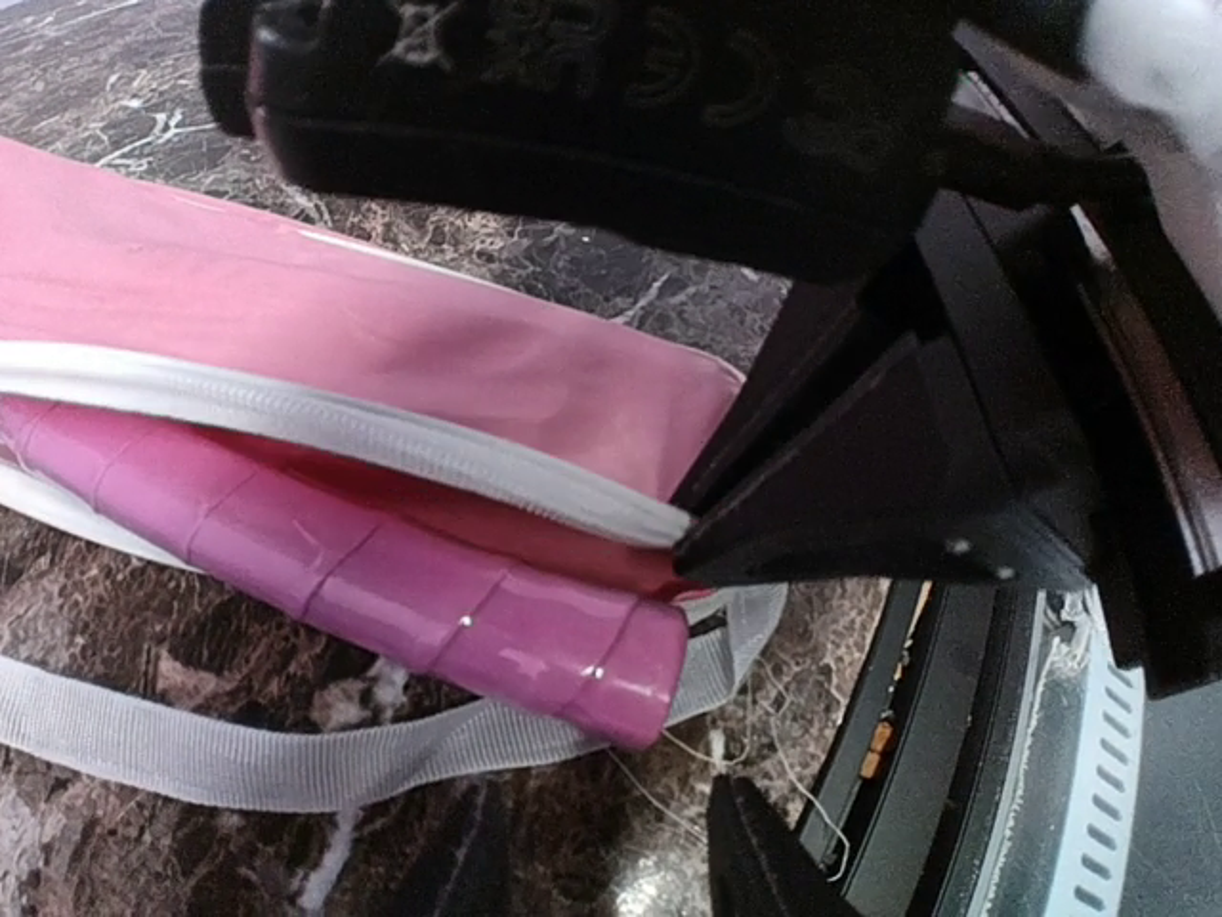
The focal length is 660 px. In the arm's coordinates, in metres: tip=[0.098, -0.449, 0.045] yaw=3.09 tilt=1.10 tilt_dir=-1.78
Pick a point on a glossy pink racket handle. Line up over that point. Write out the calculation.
Glossy pink racket handle: at (575, 650)
Going straight down, the gripper lands at: (560, 829)
Error right in the image ≈ -0.004 m
Error up in the image ≈ 0.029 m
Image right, in the arm's axes = (cos(yaw), sin(yaw)) = (cos(3.09), sin(3.09)) = (-0.999, 0.052)
Image up, in the arm's axes = (-sin(yaw), cos(yaw)) = (-0.052, -0.999)
Move = error right · image right + error up · image up = -0.004 · (-0.999, 0.052) + 0.029 · (-0.052, -0.999) = (0.002, -0.029) m
New position = tip + move = (0.098, -0.449) + (0.002, -0.029) = (0.100, -0.478) m
Length of the move = √(0.002² + (-0.029)²) = 0.029 m
Lined up already (within 0.02 m)? 0.029 ≥ 0.02, so no
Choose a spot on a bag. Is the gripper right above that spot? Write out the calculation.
Bag: at (430, 459)
Going straight down, the gripper lands at: (560, 829)
Error right in the image ≈ -0.034 m
Error up in the image ≈ 0.055 m
Image right, in the arm's axes = (cos(yaw), sin(yaw)) = (cos(3.09), sin(3.09)) = (-0.999, 0.052)
Image up, in the arm's axes = (-sin(yaw), cos(yaw)) = (-0.052, -0.999)
Move = error right · image right + error up · image up = -0.034 · (-0.999, 0.052) + 0.055 · (-0.052, -0.999) = (0.031, -0.057) m
New position = tip + move = (0.098, -0.449) + (0.031, -0.057) = (0.129, -0.506) m
Length of the move = √(0.031² + (-0.057)²) = 0.065 m
Lined up (within 0.02 m)? 0.065 ≥ 0.02, so no
